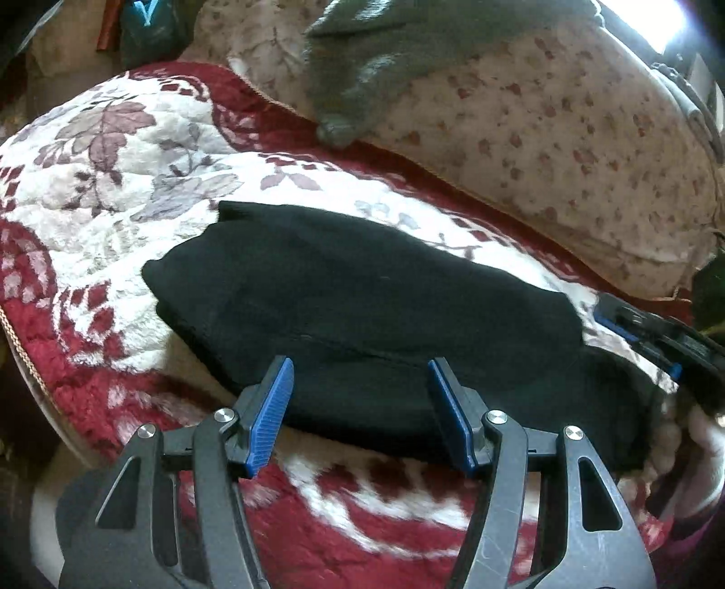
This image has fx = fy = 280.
Pick the nearer of the surface at (x=239, y=292) and the beige flowered pillow at (x=567, y=150).
The surface at (x=239, y=292).
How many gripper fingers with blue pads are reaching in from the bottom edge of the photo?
Two gripper fingers reach in from the bottom edge.
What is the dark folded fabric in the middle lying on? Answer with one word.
Blanket
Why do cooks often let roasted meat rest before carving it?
So it keeps its juices
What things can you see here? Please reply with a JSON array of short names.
["black cloth", "red and white patterned blanket", "beige floral fabric", "grey-green cloth", "gripper fingers with blue pads", "hand"]
